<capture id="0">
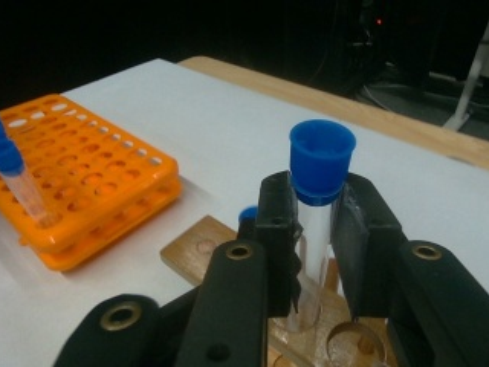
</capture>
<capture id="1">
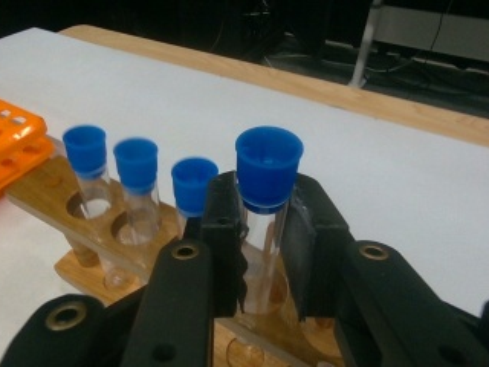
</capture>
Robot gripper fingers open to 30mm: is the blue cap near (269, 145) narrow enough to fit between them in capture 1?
Yes.
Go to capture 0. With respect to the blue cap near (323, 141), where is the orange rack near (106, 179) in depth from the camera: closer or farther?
Farther.
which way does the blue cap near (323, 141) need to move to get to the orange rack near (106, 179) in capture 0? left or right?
Left.
